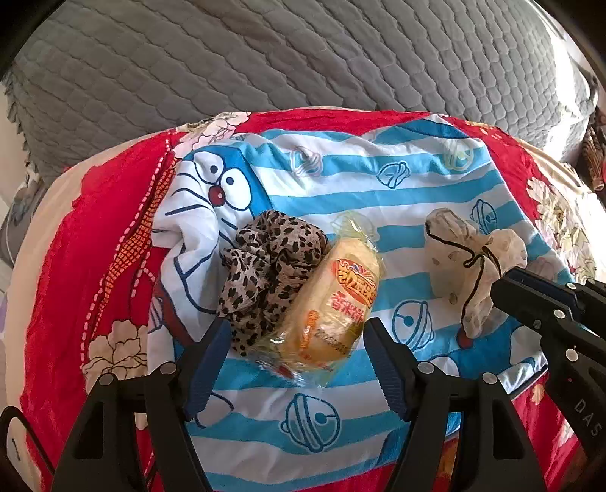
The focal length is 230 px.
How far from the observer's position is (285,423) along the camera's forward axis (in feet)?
0.360

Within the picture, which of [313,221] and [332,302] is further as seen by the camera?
[313,221]

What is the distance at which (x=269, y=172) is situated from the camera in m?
0.188

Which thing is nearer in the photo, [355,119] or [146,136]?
[355,119]

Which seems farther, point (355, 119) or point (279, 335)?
point (355, 119)

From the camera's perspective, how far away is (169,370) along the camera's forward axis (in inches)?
2.76

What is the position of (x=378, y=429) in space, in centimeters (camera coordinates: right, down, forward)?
(4.6, 10.0, 10.6)

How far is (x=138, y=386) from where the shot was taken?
6.3 centimetres

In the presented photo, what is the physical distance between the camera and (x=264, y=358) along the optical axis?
121mm

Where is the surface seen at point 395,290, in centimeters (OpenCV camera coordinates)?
(7.0, 2.3, 15.9)

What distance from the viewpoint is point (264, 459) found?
3.12 inches

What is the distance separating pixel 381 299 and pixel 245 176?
0.142 metres

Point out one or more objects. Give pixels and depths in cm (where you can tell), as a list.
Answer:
- black cord (470, 261)
- leopard-print scrunchie (269, 273): 15.1 cm
- grey quilted cover (303, 49)
- yellow wrapped snack cake (333, 303): 11.7 cm
- blue-and-white striped cartoon cloth (379, 189): 20.7 cm

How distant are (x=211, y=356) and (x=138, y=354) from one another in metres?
0.103

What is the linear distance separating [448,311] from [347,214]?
11.6 centimetres

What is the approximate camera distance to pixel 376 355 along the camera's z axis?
0.318 feet

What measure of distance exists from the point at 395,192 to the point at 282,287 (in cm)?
14.5

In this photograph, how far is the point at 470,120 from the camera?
1.223 ft
